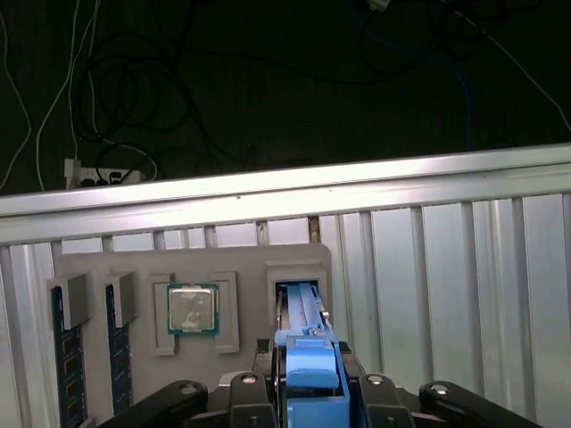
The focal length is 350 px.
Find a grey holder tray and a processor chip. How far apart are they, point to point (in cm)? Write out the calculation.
Grey holder tray: at (249, 267), depth ≈ 26.4 cm
Processor chip: at (194, 310), depth ≈ 25.2 cm
Difference across the image ≈ 4.8 cm
Depth difference = 26.4 − 25.2 = 1.2 cm
Distance = √(difference across the image² + depth difference²) = √(4.8² + 1.2²) = 4.9 cm
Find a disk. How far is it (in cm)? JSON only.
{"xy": [306, 343], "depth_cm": 12.7}
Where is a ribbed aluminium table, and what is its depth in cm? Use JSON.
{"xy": [445, 267], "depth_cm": 27.5}
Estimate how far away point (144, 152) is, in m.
1.09
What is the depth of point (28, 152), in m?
1.10
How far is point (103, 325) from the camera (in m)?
0.26
